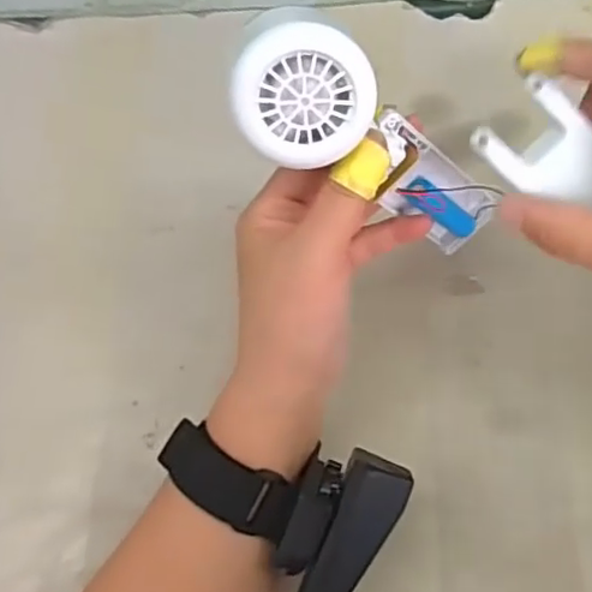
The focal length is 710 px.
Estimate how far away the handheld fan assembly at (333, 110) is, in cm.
32.4
